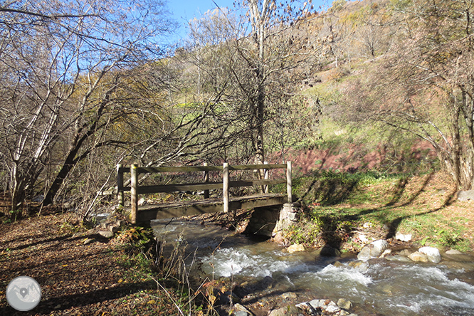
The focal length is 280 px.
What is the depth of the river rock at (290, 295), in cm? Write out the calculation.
Endpoints: (280, 295), (297, 295)
Physical span: about 29.8 cm
Span in pixels = 297 - 280 = 17 px
Depth = focal length * physical span / span in pixels = 280 * 29.8 / 17 = 490.8 cm
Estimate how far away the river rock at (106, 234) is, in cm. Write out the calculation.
Endpoints: (98, 233), (113, 233)
Physical span: about 31.5 cm
Span in pixels = 113 - 98 = 15 px
Depth = focal length * physical span / span in pixels = 280 * 31.5 / 15 = 588.0 cm
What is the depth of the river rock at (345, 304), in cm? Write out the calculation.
Endpoints: (337, 301), (352, 306)
Physical span: about 27.4 cm
Span in pixels = sqrt((352 - 337)^2 + (306 - 301)^2) = 16 px
Depth = focal length * physical span / span in pixels = 280 * 27.4 / 16 = 479.5 cm
